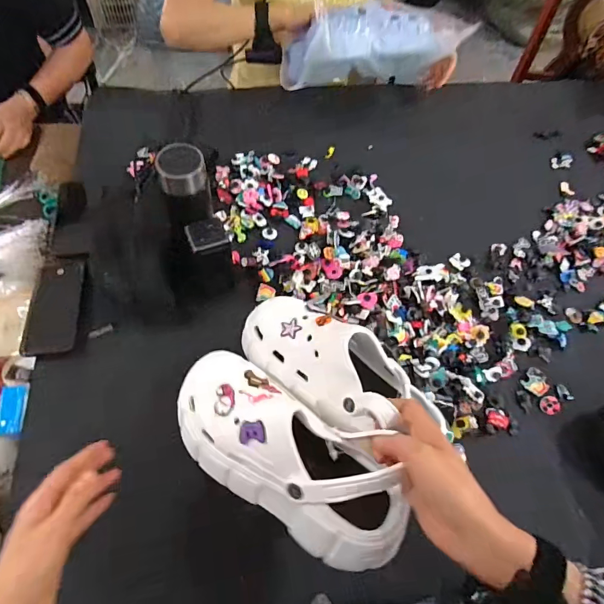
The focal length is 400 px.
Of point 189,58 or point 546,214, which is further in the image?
point 189,58

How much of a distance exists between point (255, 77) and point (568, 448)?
3.216 ft

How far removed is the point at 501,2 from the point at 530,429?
2.411 metres

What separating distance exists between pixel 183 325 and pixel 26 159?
0.580m

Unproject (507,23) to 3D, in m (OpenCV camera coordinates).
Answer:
(1.059, -1.437, 2.170)

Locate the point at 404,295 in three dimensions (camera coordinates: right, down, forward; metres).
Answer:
(0.162, -0.010, 0.653)

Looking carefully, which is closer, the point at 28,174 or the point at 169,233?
the point at 169,233

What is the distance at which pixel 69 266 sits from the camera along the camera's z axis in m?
0.624

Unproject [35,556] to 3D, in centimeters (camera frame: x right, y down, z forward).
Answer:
(-21.0, 20.0, 30.0)

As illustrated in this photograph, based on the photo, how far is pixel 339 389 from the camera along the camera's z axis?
440mm

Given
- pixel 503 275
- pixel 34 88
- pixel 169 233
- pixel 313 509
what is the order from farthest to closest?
pixel 34 88, pixel 503 275, pixel 169 233, pixel 313 509

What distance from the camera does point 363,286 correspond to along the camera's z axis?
64.1 cm

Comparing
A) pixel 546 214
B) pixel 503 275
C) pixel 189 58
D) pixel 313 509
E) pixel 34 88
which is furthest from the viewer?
pixel 189 58

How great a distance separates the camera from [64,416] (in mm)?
547

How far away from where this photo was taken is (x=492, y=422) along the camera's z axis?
574 millimetres

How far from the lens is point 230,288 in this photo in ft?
2.109

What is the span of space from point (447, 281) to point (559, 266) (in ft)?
0.671

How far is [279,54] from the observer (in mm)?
768

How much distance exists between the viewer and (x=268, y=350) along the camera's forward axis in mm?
484

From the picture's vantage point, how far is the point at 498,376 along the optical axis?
60.7 centimetres

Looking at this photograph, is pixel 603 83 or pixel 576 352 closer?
pixel 576 352

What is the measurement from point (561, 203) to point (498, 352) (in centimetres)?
36.4

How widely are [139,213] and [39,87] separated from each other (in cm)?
59.3
